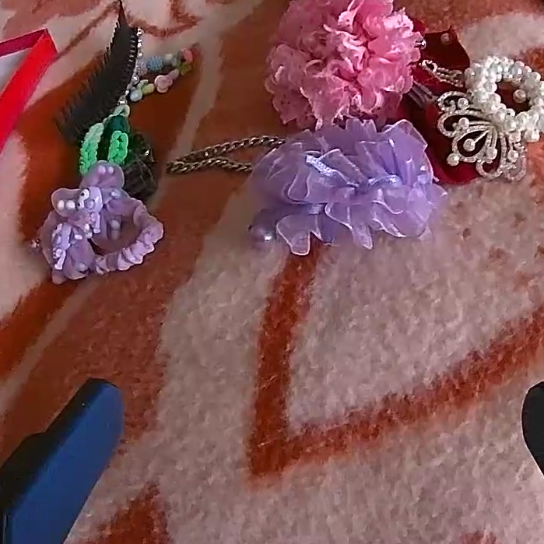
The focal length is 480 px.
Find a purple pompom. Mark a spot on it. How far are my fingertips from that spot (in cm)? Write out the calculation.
Where the fingertips would meet: at (323, 374), depth ≈ 12.9 cm
Purple pompom: at (333, 183), depth ≈ 16.2 cm
Ahead = object depth - fingertip depth = 16.2 - 12.9 = 3.3 cm
Right of the fingertips ≈ 0.4 cm
Down from the fingertips ≈ -5.7 cm
Distance = sqrt(ahead^2 + right^2 + down^2) = sqrt(3.3^2 + 0.4^2 + (-5.7)^2) = 6.6 cm
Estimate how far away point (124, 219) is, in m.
0.234
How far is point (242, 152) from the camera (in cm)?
25.5
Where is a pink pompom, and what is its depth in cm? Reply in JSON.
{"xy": [342, 56], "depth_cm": 22.3}
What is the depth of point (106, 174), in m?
0.231
